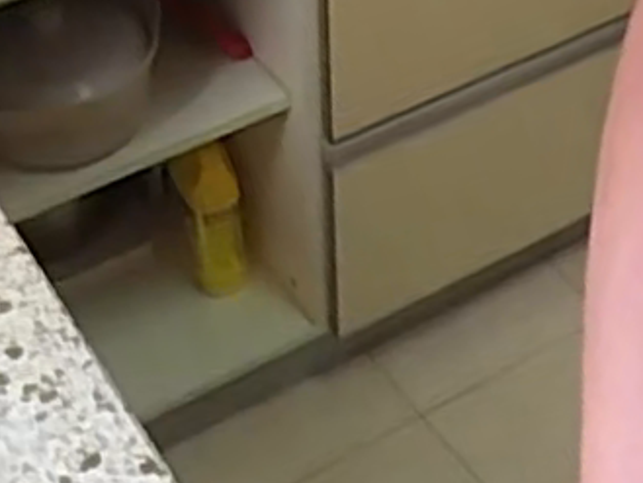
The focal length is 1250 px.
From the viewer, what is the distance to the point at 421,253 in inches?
58.41

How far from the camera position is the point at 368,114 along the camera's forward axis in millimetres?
1277

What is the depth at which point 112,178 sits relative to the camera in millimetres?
1202

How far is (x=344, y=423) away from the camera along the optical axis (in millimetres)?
1515

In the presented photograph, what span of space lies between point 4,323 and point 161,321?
0.832 metres

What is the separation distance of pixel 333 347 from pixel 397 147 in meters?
0.295

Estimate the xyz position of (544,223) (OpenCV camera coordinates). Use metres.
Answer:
(0.281, -0.023, 1.589)

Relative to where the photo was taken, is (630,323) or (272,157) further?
(272,157)

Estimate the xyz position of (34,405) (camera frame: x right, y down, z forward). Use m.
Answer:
(-0.139, 0.079, 0.600)

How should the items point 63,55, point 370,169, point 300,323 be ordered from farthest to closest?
point 300,323 → point 370,169 → point 63,55

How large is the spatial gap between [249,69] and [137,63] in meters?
0.145

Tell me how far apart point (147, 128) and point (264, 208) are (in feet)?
0.922

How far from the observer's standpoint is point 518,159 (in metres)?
1.480

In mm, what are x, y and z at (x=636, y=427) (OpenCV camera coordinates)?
(82, 48, 332)

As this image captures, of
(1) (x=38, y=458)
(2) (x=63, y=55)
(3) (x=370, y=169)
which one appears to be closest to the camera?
(1) (x=38, y=458)

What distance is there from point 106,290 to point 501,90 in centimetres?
51.3

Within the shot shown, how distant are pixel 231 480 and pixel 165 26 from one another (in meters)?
0.553

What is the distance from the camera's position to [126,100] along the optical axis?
45.52 inches

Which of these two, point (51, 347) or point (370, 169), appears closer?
point (51, 347)

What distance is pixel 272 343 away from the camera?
147.5 centimetres

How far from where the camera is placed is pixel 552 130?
1.487 meters

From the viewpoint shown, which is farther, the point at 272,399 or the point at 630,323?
the point at 272,399

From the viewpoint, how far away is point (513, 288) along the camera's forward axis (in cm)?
160.8
